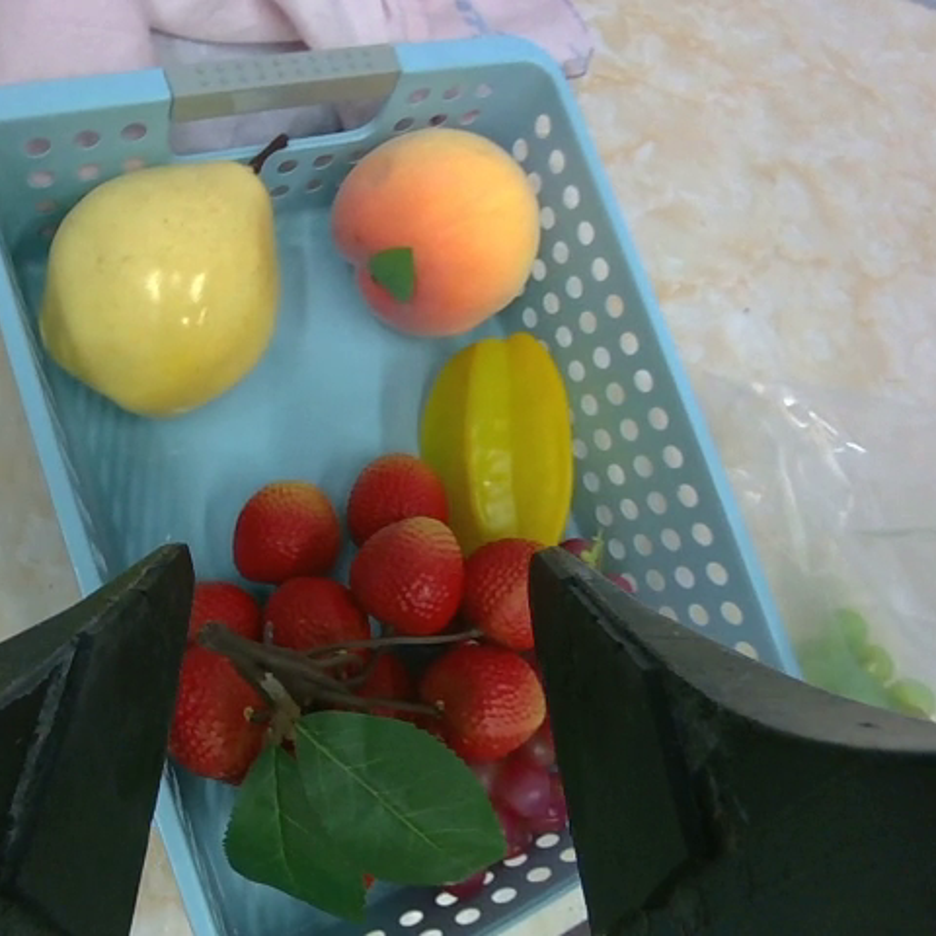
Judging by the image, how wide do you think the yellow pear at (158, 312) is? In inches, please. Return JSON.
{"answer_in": 2.9}

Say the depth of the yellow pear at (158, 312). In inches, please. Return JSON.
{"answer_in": 9.0}

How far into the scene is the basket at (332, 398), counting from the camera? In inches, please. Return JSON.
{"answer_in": 12.3}

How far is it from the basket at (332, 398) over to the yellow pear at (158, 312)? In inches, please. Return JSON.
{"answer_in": 3.9}

